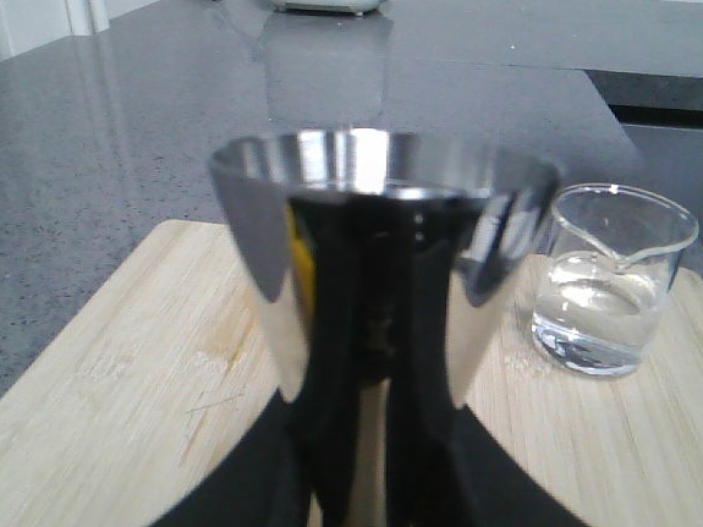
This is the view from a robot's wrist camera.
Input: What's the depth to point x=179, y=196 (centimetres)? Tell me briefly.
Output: Roughly 39.2 cm.
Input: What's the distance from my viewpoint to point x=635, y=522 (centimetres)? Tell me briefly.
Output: Its depth is about 18.0 cm.
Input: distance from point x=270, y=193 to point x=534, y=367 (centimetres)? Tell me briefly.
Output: Roughly 19.3 cm.
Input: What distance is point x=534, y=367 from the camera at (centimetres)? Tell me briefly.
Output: I'd estimate 23.6 cm.
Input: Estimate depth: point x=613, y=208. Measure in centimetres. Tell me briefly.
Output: Its depth is about 23.1 cm.
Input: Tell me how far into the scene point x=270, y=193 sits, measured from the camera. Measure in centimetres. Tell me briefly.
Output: Its depth is about 6.6 cm.
